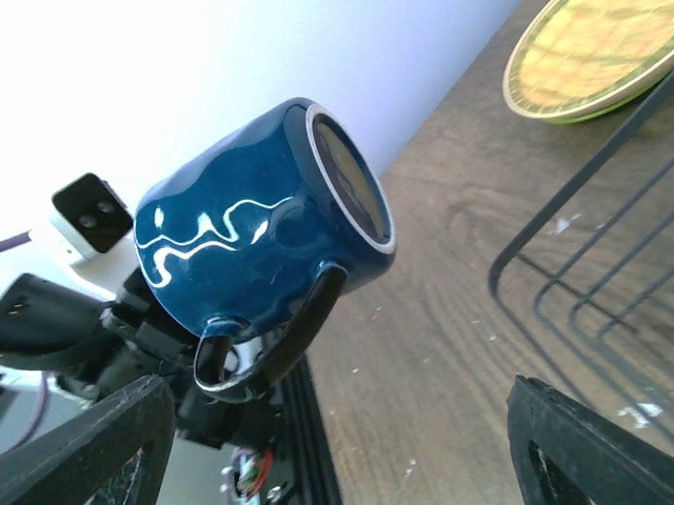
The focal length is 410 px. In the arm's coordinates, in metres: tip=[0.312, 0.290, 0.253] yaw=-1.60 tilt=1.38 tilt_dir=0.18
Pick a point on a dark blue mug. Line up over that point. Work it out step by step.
Dark blue mug: at (272, 225)
Going straight down, the gripper lands: below the picture
Error right in the picture ≈ -0.015 m
Error up in the picture ≈ 0.065 m
Picture right, in the arm's axes = (cos(yaw), sin(yaw)) = (cos(-1.60), sin(-1.60)) = (-0.029, -1.000)
Picture up, in the arm's axes = (-sin(yaw), cos(yaw)) = (1.000, -0.029)
Move = error right × picture right + error up × picture up = -0.015 × (-0.029, -1.000) + 0.065 × (1.000, -0.029) = (0.065, 0.013) m
Target = tip + move = (0.312, 0.290) + (0.065, 0.013) = (0.377, 0.303) m
Length of the move = √(0.065² + 0.013²) = 0.066 m
Already lined up (within 0.02 m)? 0.066 ≥ 0.02, so no
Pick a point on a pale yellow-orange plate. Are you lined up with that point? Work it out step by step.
Pale yellow-orange plate: at (588, 55)
Going straight down, the gripper lands: below the picture
Error right in the picture ≈ 0.140 m
Error up in the picture ≈ 0.373 m
Picture right, in the arm's axes = (cos(yaw), sin(yaw)) = (cos(-1.60), sin(-1.60)) = (-0.029, -1.000)
Picture up, in the arm's axes = (-sin(yaw), cos(yaw)) = (1.000, -0.029)
Move = error right × picture right + error up × picture up = 0.140 × (-0.029, -1.000) + 0.373 × (1.000, -0.029) = (0.369, -0.151) m
Target = tip + move = (0.312, 0.290) + (0.369, -0.151) = (0.681, 0.139) m
Length of the move = √(0.369² + (-0.151)²) = 0.399 m
Lined up (within 0.02 m)? 0.399 ≥ 0.02, so no
